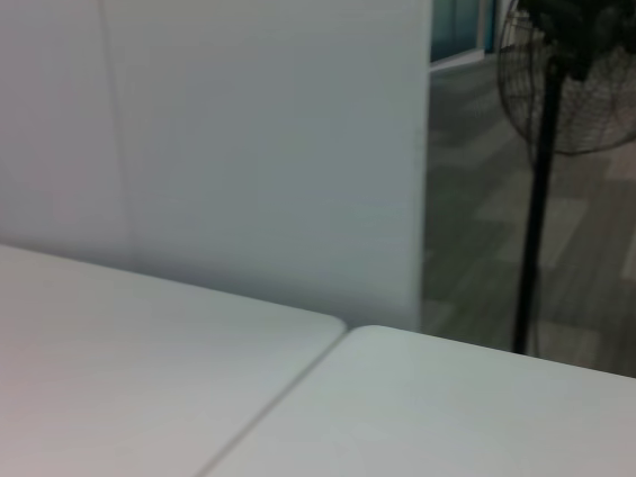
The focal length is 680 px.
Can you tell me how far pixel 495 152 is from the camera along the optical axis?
402.0 cm

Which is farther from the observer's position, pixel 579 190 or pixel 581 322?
pixel 579 190

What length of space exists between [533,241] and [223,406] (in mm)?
1108

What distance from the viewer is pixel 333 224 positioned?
29.75 inches

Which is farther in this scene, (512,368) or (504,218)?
(504,218)

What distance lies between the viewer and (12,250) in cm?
95.8

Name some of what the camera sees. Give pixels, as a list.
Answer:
- standing fan (582, 75)

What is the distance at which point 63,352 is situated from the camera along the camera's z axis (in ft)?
2.256

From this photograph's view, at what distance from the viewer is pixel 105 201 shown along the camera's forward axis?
2.924 ft

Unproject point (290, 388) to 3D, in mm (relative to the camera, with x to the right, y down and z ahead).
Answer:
(-24, 134, 611)

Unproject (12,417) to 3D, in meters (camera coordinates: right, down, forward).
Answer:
(-0.258, 0.152, 0.587)

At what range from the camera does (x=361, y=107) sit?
0.694 metres

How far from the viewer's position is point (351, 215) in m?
0.742

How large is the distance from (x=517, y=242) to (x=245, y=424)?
2365mm

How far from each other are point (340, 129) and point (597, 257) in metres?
2.088

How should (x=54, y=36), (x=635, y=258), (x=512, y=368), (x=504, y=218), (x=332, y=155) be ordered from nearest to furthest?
(x=512, y=368)
(x=332, y=155)
(x=54, y=36)
(x=635, y=258)
(x=504, y=218)

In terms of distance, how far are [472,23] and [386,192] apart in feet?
17.490

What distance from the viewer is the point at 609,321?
6.892 ft
